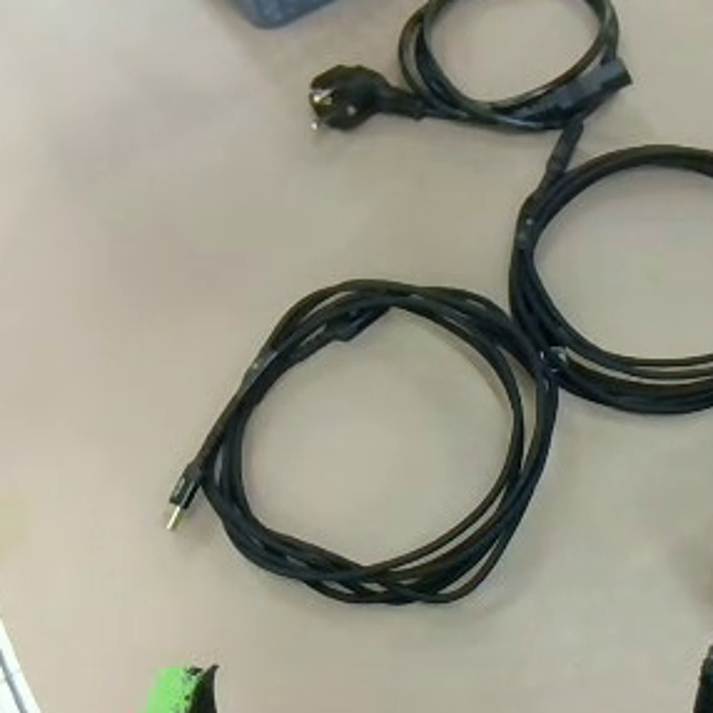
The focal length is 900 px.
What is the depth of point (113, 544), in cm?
43.2
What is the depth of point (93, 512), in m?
0.440
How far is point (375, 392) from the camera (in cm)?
45.2
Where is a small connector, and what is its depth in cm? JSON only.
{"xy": [347, 95], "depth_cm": 50.6}
